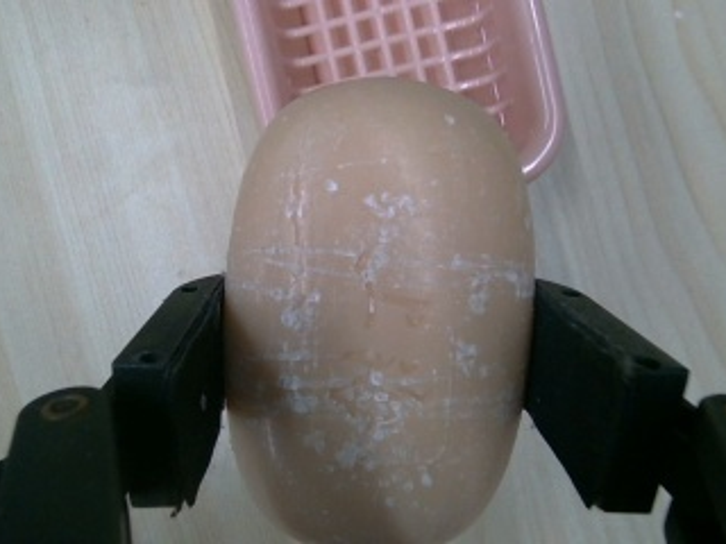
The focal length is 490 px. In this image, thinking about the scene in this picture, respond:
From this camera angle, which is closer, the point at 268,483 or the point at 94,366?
the point at 268,483

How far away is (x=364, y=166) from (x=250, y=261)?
0.94 inches

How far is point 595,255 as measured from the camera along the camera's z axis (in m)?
0.175

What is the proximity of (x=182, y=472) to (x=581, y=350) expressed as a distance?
62mm

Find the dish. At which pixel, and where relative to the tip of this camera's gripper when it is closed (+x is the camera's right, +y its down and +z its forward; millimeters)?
[513,69], offset (45, -66, 36)

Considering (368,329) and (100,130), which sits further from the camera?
(100,130)

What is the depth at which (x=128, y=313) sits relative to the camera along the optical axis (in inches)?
6.74

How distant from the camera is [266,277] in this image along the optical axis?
78mm

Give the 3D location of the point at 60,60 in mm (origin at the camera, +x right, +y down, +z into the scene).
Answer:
(-110, -77, 170)

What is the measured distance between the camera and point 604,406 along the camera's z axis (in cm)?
7.3

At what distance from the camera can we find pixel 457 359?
79 millimetres

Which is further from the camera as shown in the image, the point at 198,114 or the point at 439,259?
the point at 198,114

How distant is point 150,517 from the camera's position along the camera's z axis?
6.78 inches

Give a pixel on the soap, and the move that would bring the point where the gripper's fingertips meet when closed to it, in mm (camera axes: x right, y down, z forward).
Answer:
(380,307), offset (3, -1, -36)

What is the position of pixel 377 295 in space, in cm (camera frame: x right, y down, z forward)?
(0.2, 0.4, 7.6)

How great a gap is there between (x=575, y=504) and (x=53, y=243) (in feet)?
0.677

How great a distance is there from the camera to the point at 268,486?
84mm

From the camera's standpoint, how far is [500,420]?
8.6 cm

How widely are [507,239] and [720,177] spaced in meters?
0.136
